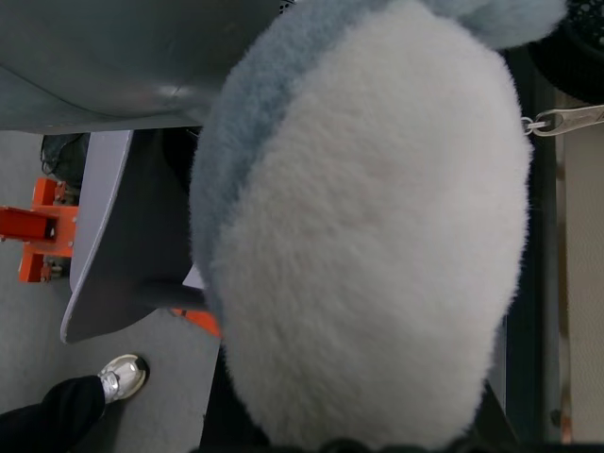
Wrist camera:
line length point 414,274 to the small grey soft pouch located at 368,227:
0.4 inches.
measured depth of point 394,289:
2.1 inches.
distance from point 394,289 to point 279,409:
1.0 inches.
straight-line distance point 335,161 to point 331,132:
0.2 inches.
